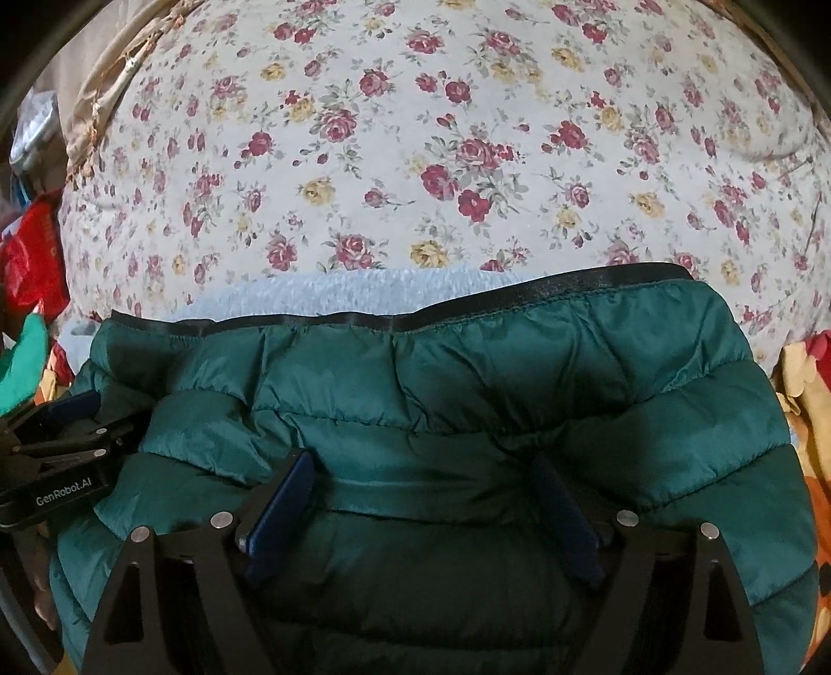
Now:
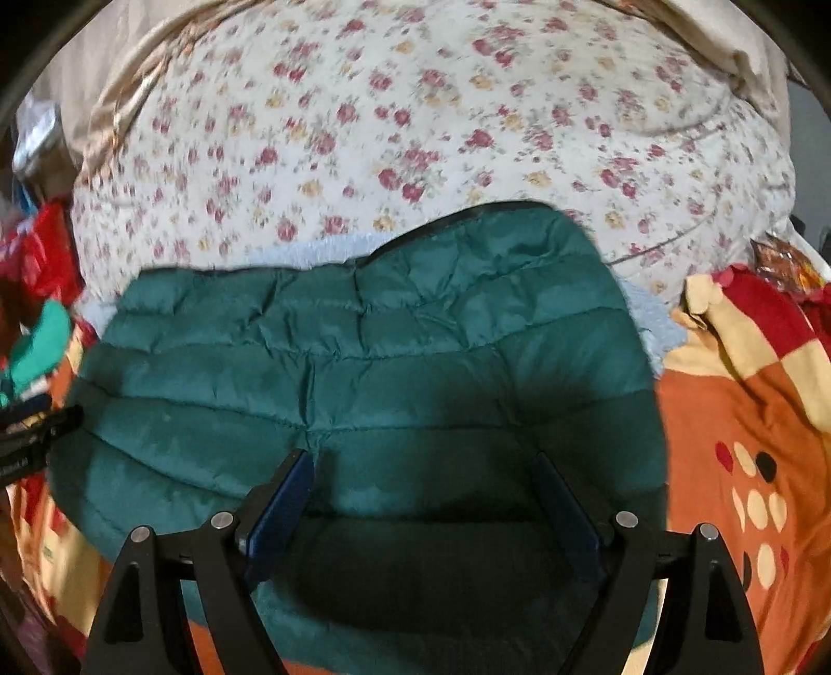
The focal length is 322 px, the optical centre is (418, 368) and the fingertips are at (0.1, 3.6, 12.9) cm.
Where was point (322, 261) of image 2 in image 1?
[329, 313]
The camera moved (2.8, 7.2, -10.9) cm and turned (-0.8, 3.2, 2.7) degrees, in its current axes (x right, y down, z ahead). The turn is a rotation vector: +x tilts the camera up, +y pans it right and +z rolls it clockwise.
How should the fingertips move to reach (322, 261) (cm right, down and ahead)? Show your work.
In image 1: (329, 313)
Lens distortion: too large to triangulate
Estimated depth ≈ 29.3 cm
Right of the camera ≈ -9.5 cm
Down from the camera ≈ -10.5 cm
Offset = (right, down, depth) - fingertips = (-9.5, -10.5, 29.3) - (0.1, 3.6, 12.9) = (-9.6, -14.1, 16.4) cm
Would closing now pinch that exact spot? no
